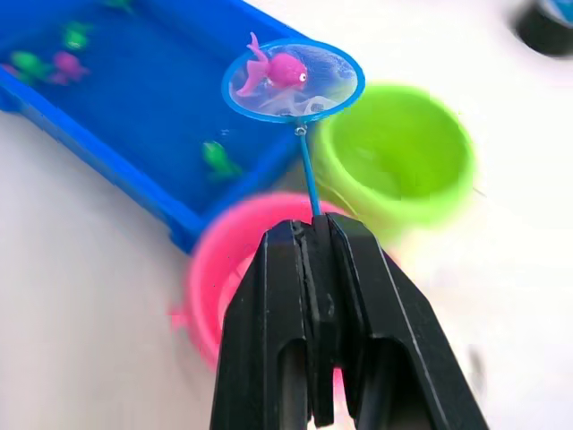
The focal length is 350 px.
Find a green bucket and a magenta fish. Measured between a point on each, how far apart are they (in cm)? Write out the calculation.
Green bucket: pixel (395, 161), depth ≈ 30.2 cm
Magenta fish: pixel (285, 72), depth ≈ 19.9 cm
Difference in the image plane ≈ 10.1 cm
Depth difference = 30.2 − 19.9 = 10.3 cm
Distance = √(difference in the image plane² + depth difference²) = √(10.1² + 10.3²) = 14.4 cm
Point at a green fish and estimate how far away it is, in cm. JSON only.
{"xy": [216, 157], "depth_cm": 28.1}
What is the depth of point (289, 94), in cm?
19.5
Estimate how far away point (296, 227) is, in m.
0.08
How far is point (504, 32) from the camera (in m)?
0.44
